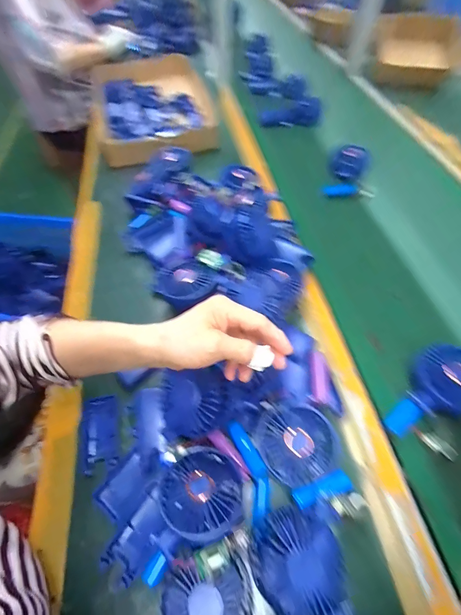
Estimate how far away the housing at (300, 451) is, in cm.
35.1
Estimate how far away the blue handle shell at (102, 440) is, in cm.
39.6
